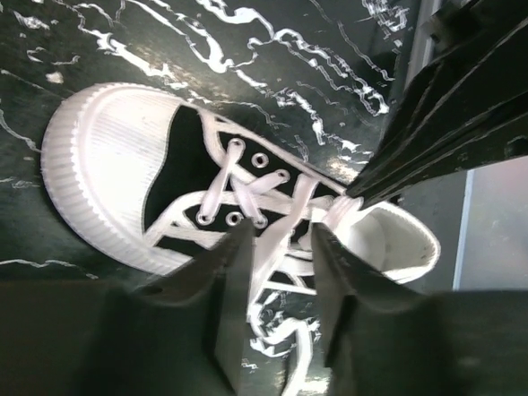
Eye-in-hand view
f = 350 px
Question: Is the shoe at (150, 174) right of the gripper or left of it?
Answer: Left

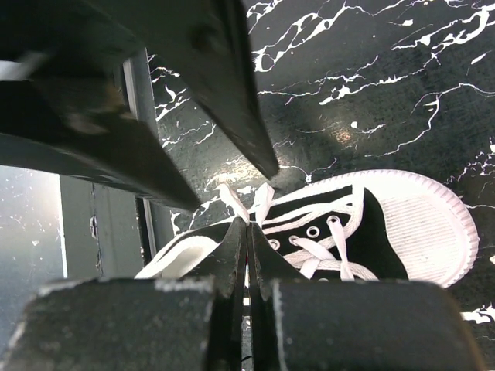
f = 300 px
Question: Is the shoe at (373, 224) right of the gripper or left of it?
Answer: Right

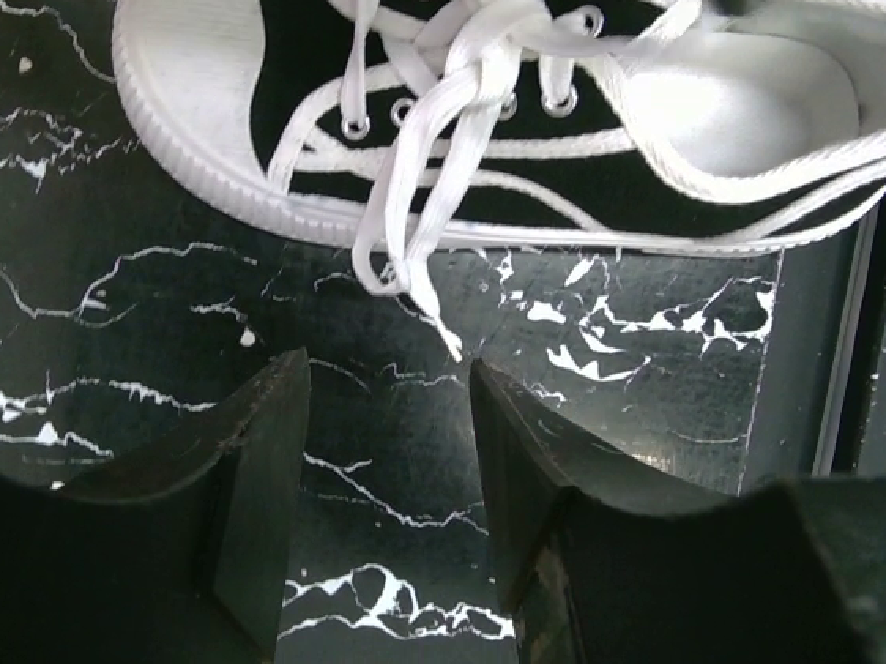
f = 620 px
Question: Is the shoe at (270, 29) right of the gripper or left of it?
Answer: Left

